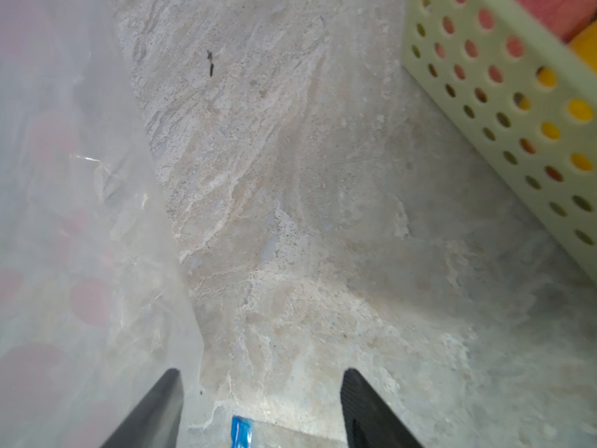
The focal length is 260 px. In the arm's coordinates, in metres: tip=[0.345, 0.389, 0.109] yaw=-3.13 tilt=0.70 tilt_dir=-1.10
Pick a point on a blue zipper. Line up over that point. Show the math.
Blue zipper: pixel (241, 441)
Going straight down, the gripper lands at: (313, 334)
Gap right in the image ≈ -0.054 m
Gap up in the image ≈ -0.074 m
Image right, in the arm's axes = (cos(yaw), sin(yaw)) = (cos(-3.13), sin(-3.13)) = (-1.000, -0.012)
Image up, in the arm's axes = (-sin(yaw), cos(yaw)) = (0.012, -1.000)
Move = gap right × image right + gap up × image up = -0.054 × (-1.000, -0.012) + (-0.074) × (0.012, -1.000) = (0.053, 0.075) m
Target = tip + move = (0.345, 0.389) + (0.053, 0.075) = (0.398, 0.464) m
Distance to move = √(0.053² + 0.075²) = 0.092 m
Lined up before moving (within 0.02 m)? 0.092 ≥ 0.02, so no
